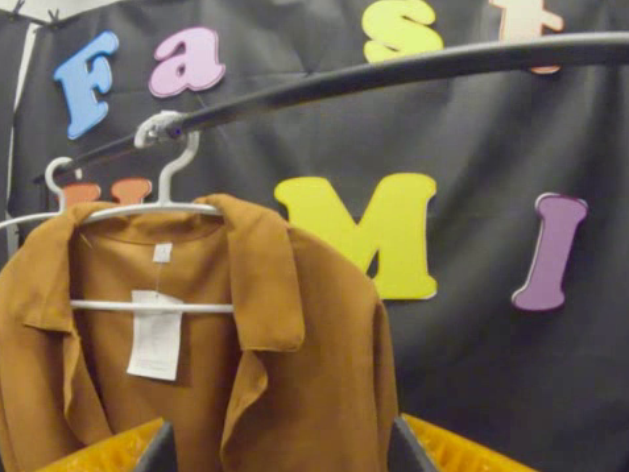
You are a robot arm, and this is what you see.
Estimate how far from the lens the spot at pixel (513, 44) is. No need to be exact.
The spot at pixel (513, 44) sits about 17 centimetres away.
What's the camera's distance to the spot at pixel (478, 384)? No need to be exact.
85 centimetres or so.
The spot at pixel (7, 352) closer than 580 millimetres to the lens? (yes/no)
Yes
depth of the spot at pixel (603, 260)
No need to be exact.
The spot at pixel (603, 260) sits about 78 centimetres away.
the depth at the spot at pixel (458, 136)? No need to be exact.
87 centimetres from the camera.
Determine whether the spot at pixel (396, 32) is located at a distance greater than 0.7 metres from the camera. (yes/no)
Yes
